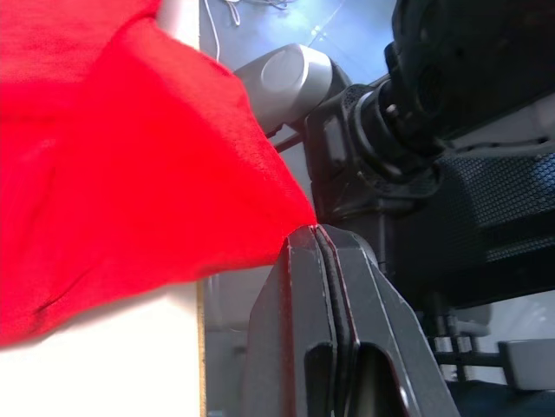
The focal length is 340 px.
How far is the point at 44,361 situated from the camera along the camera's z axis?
0.396ft

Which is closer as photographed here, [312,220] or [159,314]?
[312,220]

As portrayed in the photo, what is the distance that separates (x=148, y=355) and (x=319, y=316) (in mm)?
102

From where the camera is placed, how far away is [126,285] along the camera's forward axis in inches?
5.07

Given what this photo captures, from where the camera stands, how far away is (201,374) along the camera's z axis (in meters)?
0.141

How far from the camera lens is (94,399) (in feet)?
0.406

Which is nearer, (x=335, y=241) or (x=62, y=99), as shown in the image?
(x=335, y=241)

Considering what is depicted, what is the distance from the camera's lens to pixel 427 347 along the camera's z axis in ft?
0.194

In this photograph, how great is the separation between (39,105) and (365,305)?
0.154 metres

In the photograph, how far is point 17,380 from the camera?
4.58 inches

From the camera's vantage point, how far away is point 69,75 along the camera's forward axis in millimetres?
149

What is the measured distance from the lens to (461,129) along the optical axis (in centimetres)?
17.7

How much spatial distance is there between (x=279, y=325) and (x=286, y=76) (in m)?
0.298

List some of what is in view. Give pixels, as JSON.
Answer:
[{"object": "red cloth", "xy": [131, 166]}]

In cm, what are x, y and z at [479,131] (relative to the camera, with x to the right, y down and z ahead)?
(10.3, -3.9, 17.3)

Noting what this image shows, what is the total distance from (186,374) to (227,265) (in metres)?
0.056

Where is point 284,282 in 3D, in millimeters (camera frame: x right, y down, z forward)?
(1, 15, 69)
